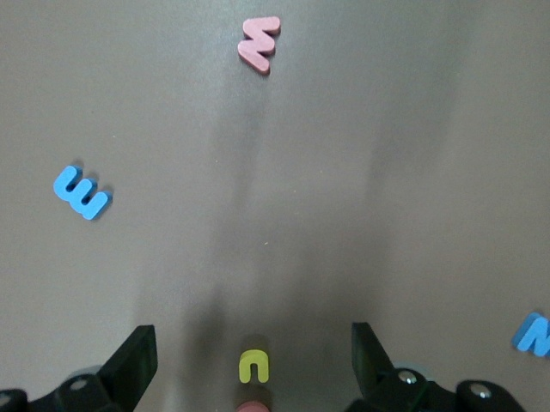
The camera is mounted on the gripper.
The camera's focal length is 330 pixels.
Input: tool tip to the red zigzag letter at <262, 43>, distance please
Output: The gap is 18.0 centimeters.
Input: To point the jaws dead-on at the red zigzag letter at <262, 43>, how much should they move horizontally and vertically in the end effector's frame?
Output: It's 0.2 centimeters to the right and 16.2 centimeters up in the gripper's frame.
